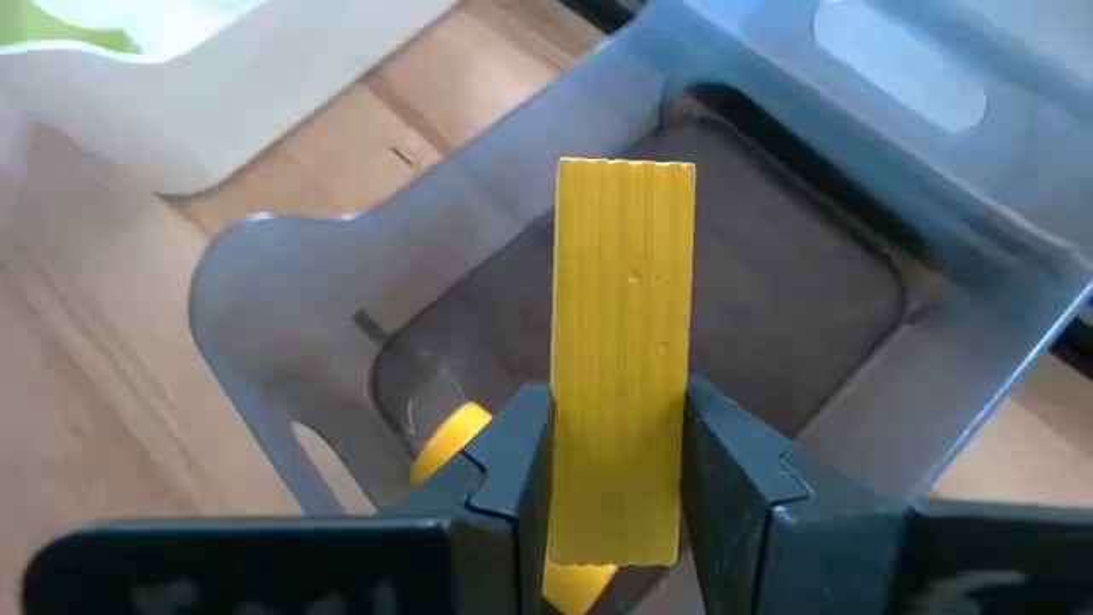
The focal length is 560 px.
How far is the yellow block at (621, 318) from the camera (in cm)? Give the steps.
Physical span ≈ 6.9 cm
Endpoints: (614, 562), (627, 161)
Span in the image = √((627 − 614)² + (562 − 161)²) = 401 px
Distance from the camera = focal length × physical span ÷ span in the image = 560 × 6.9 ÷ 401 = 9.6 cm
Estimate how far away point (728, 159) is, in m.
0.233
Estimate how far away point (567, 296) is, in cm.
9.4
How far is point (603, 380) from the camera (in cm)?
9.5
